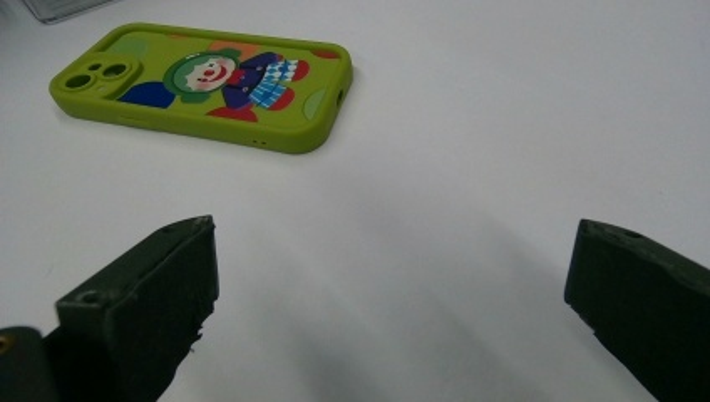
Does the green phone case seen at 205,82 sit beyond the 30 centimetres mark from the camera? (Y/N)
N
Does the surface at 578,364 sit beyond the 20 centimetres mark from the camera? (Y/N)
N
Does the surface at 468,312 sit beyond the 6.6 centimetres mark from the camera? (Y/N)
Y
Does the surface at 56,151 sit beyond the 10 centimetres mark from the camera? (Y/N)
Y
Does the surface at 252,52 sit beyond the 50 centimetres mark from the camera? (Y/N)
N
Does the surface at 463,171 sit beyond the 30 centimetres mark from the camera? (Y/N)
N
